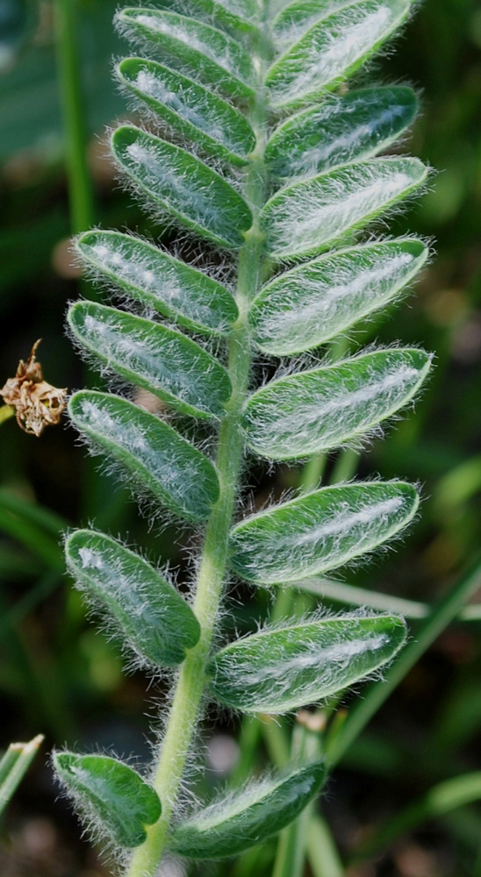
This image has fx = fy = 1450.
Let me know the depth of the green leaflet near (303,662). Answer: 11.1 cm
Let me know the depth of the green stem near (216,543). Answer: 11.9 cm
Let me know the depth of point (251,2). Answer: 13.4 cm
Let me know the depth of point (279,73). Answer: 13.0 cm
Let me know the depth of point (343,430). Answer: 11.4 cm
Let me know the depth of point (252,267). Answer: 12.6 cm
